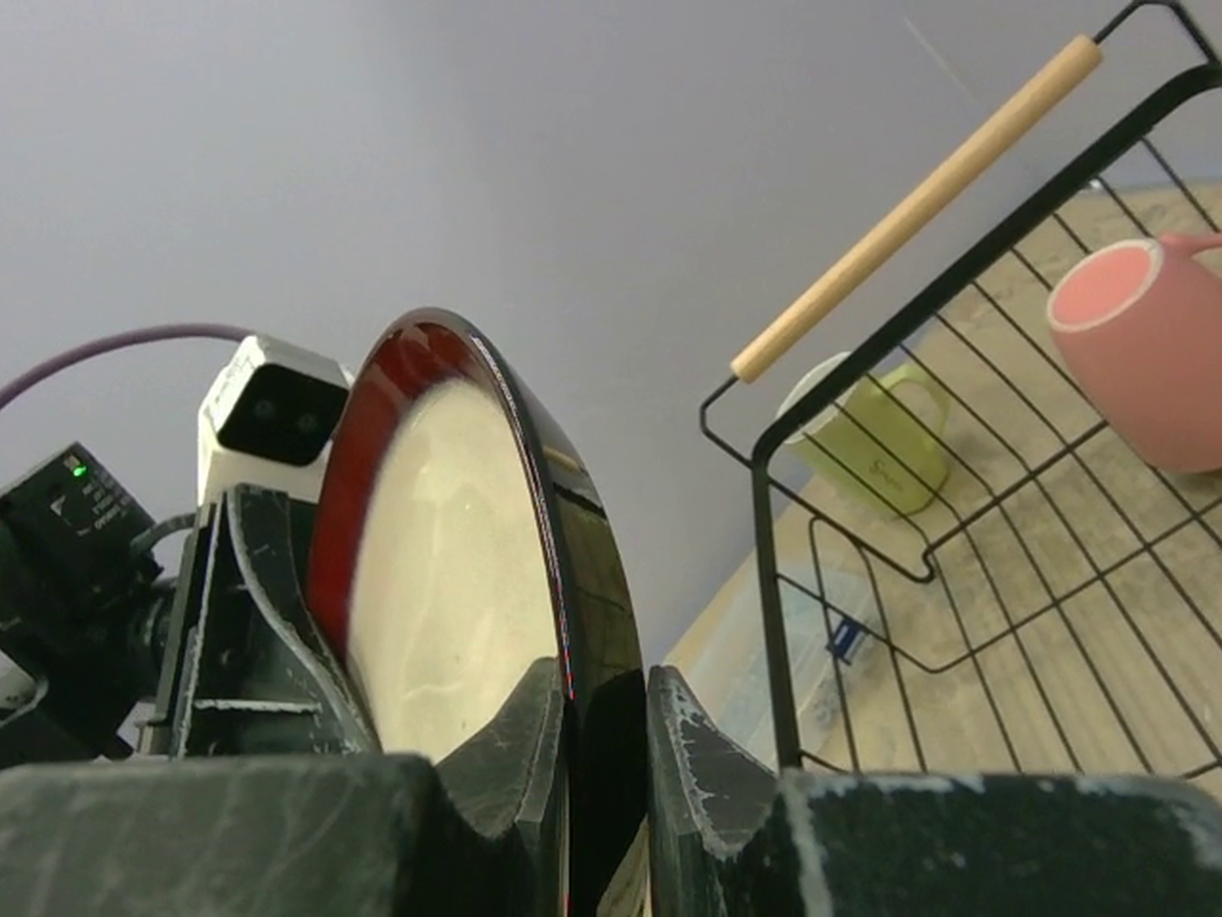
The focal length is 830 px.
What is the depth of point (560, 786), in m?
0.092
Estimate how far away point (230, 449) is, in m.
0.320
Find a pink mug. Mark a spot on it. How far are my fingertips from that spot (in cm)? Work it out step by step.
Where the fingertips would meet: pixel (610, 674), depth ≈ 14.6 cm
Pink mug: pixel (1179, 358), depth ≈ 37.9 cm
Ahead = object depth - fingertip depth = 37.9 - 14.6 = 23.3 cm
Right of the fingertips ≈ 25.9 cm
Down from the fingertips ≈ -8.7 cm
Straight-line distance = √(ahead² + right² + down²) = √(23.3² + 25.9² + (-8.7)²) = 35.9 cm
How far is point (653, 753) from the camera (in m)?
0.095
